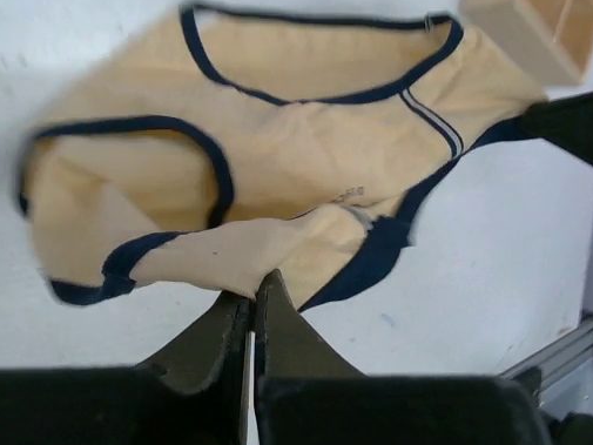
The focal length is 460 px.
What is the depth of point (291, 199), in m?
0.242
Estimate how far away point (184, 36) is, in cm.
26.7
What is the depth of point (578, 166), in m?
0.607
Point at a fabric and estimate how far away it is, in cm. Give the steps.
Location: (246, 145)
Edges: (25, 152), (457, 158)
Apparent size = √((457 - 25)² + (158 - 152)²) = 432 px
Physical size ≈ 22.9 cm
Distance = focal length × physical size / apparent size = 460 × 22.9 / 432 = 24.4 cm
